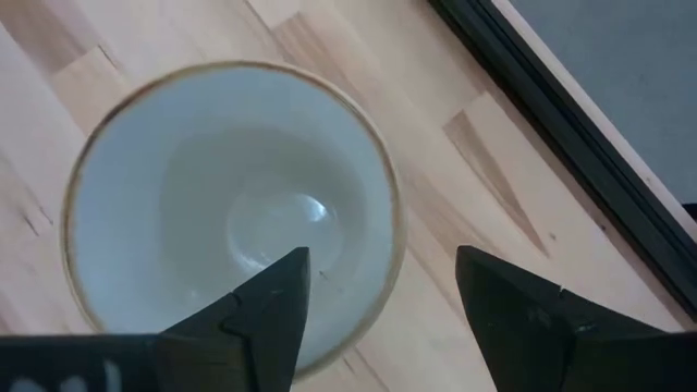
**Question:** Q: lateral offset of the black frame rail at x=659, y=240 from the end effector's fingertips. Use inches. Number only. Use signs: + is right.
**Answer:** +7

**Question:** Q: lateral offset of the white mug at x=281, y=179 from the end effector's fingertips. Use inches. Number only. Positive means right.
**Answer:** -2

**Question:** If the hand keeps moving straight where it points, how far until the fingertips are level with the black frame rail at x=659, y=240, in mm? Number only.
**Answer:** 95

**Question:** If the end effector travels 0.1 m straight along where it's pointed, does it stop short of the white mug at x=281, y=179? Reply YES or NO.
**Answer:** NO

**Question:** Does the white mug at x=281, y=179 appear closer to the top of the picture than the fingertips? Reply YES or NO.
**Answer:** YES

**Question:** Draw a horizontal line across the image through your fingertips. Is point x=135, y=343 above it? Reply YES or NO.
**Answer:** NO

